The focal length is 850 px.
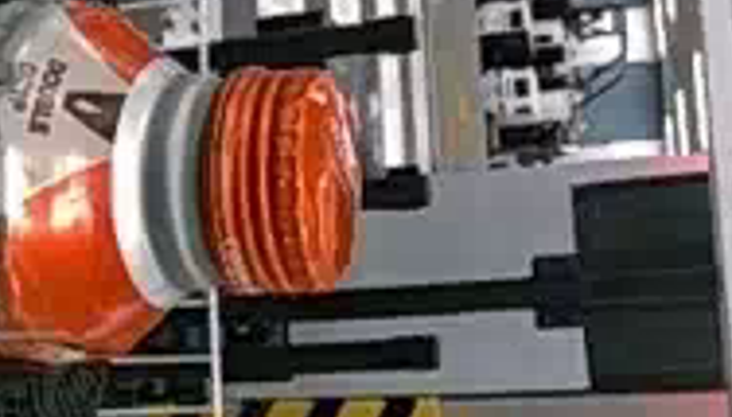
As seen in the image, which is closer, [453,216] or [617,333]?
[617,333]

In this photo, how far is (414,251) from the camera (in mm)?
2050

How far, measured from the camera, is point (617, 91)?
7728 mm

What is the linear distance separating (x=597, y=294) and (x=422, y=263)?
821mm

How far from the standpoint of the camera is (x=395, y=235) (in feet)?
6.790

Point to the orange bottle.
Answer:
[56, 255]

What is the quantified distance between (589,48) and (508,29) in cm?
79.4

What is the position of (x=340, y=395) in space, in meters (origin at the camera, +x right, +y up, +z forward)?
(-0.060, -0.475, 2.171)

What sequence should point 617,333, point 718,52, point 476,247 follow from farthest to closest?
point 476,247 > point 617,333 > point 718,52

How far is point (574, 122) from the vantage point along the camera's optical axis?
7768 mm

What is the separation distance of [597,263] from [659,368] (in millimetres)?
194

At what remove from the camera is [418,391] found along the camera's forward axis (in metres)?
2.054

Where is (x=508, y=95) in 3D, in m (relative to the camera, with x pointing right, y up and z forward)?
(1.336, 1.055, 7.780)

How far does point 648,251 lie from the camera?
128.9 centimetres

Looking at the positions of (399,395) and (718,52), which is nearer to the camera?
(718,52)

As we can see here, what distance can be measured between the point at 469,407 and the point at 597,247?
0.860 metres

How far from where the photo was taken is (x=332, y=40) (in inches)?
64.19

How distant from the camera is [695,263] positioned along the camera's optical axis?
49.58 inches
